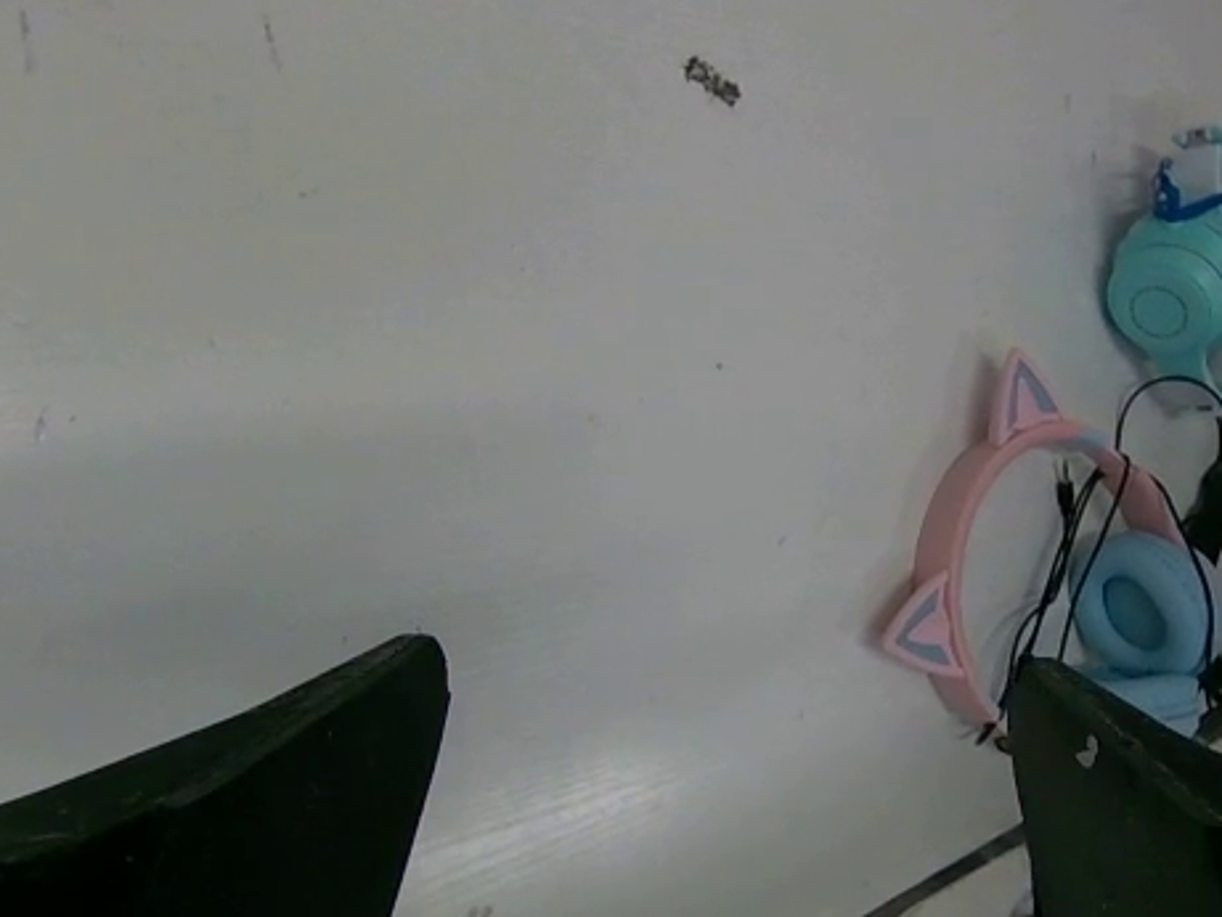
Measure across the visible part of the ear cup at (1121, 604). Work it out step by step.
Actual size ≈ 7.2 cm
Endpoints: (1074, 604), (1204, 604)
Size in pixels = 1204 - 1074 = 130 px
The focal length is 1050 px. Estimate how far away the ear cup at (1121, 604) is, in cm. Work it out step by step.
Distance from the camera = focal length · actual size / size in pixels = 1050 · 7.2 / 130 = 58.2 cm
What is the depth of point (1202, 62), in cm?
68.9
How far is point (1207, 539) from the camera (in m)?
0.690
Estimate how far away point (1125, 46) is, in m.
0.628
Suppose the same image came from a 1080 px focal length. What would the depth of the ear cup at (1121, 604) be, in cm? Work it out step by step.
Distance from the camera = focal length · actual size / size in pixels = 1080 · 7.2 / 130 = 59.8 cm
